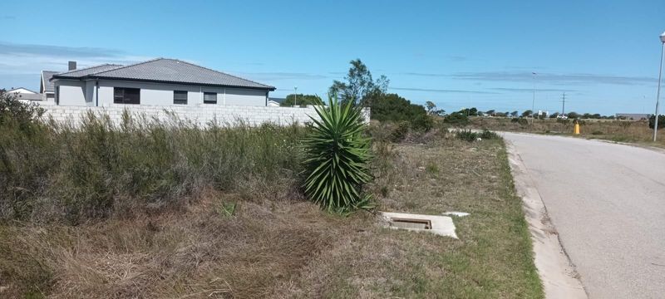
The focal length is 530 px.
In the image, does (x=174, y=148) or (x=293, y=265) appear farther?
(x=174, y=148)

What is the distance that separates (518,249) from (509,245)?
167mm

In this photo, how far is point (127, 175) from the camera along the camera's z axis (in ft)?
22.1

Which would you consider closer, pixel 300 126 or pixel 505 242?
pixel 505 242

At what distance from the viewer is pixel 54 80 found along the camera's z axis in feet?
123

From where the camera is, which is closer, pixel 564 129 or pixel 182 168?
pixel 182 168

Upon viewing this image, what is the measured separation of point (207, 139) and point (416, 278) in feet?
15.4

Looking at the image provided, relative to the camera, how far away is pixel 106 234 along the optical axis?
586 centimetres

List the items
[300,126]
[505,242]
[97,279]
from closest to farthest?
1. [97,279]
2. [505,242]
3. [300,126]

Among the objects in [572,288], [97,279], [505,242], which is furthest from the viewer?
[505,242]

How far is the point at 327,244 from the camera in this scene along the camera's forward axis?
20.2 feet

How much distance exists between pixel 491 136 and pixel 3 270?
26.8 m

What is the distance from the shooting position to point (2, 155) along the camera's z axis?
6555mm

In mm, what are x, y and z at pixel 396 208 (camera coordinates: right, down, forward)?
(1051, 982, 8836)

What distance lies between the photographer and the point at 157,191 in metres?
7.01

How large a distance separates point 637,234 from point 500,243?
2693mm

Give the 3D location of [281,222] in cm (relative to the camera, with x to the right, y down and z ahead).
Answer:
(-64, 91, 671)

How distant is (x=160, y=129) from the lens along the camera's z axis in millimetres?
8281

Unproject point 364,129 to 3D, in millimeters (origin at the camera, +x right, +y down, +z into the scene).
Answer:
(494, -314, 8250)

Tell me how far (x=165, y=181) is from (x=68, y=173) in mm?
1165

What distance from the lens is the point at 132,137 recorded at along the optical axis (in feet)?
25.6

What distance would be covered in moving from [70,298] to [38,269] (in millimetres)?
596

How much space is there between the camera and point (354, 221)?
734 centimetres
